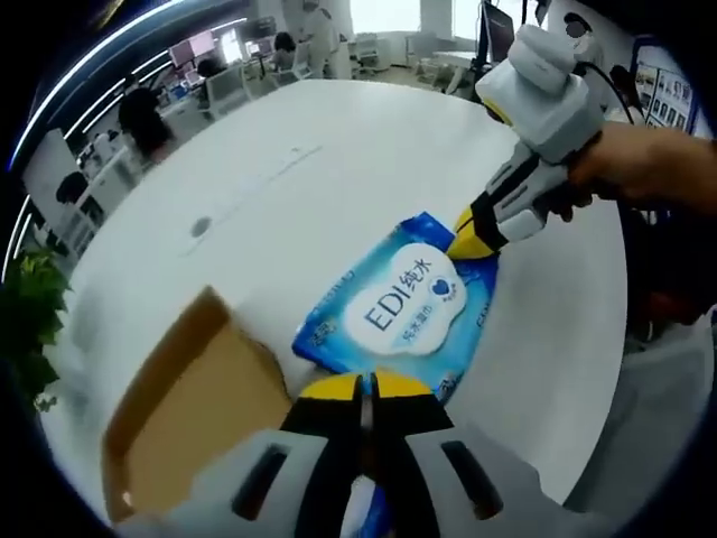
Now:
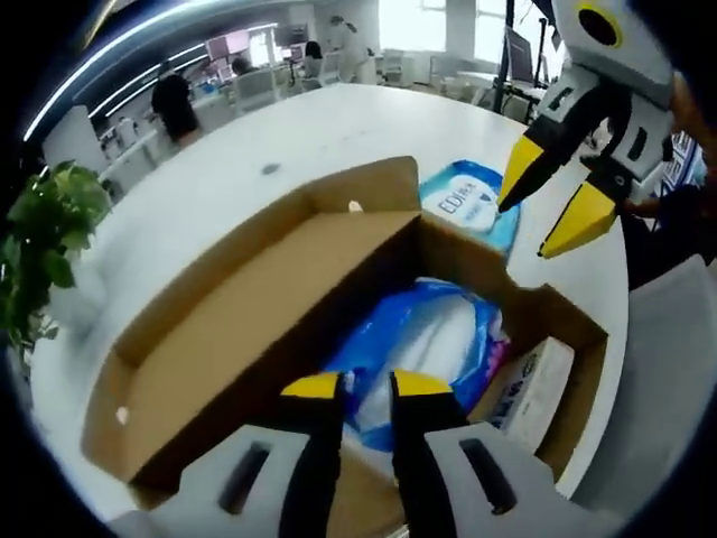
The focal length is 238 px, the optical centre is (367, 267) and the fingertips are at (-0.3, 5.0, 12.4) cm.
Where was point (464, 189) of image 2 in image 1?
[411, 276]
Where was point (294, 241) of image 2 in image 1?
[211, 355]
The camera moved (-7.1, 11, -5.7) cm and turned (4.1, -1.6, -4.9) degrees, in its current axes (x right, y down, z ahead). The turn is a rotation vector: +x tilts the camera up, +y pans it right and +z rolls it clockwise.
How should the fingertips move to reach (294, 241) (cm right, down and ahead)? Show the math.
Match in image 1: (211, 355)
Lens distortion: too large to triangulate
Estimated depth ≈ 21.5 cm
Right of the camera ≈ -6.9 cm
Down from the camera ≈ -2.4 cm
From the fingertips = (right, down, depth) − fingertips = (-6.9, -2.4, 21.5) − (-0.3, 5.0, 12.4) = (-6.6, -7.4, 9.1) cm
If I closed now, would that point be between the fingertips? no
